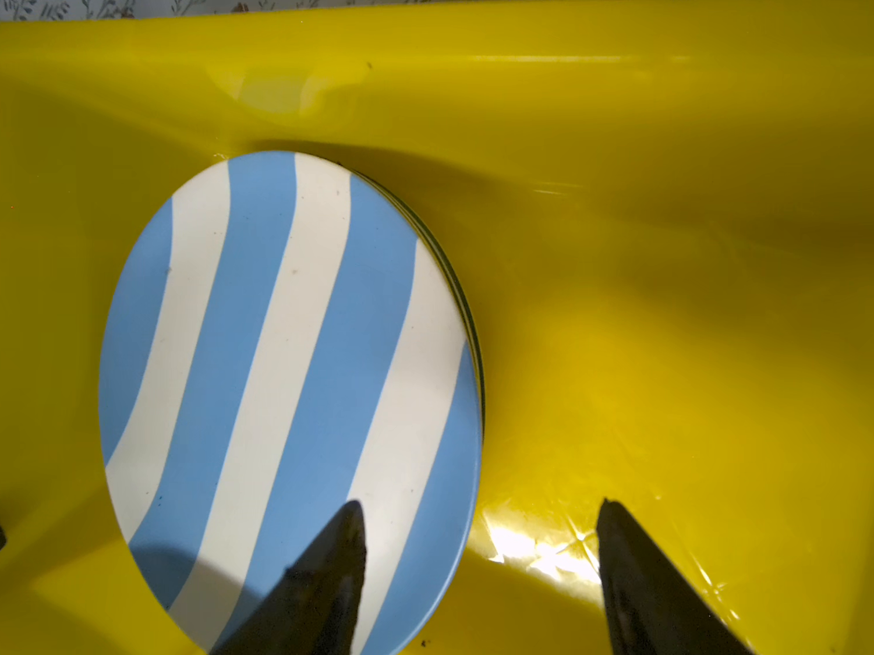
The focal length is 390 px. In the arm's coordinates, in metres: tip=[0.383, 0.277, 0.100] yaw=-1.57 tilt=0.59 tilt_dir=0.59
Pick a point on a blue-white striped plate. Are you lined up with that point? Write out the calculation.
Blue-white striped plate: pixel (289, 375)
Going straight down, the gripper lands at: (544, 428)
Error right in the image ~ -0.097 m
Error up in the image ~ 0.023 m
Image right, in the arm's axes = (cos(yaw), sin(yaw)) = (cos(-1.57), sin(-1.57)) = (0.001, -1.000)
Image up, in the arm's axes = (-sin(yaw), cos(yaw)) = (1.000, 0.001)
Move = error right * image right + error up * image up = -0.097 * (0.001, -1.000) + 0.023 * (1.000, 0.001) = (0.023, 0.097) m
Target = tip + move = (0.383, 0.277) + (0.023, 0.097) = (0.406, 0.374) m
Distance to move = sqrt(0.023**2 + 0.097**2) = 0.100 m
Lined up (within 0.02 m)? 0.100 >= 0.02, so no
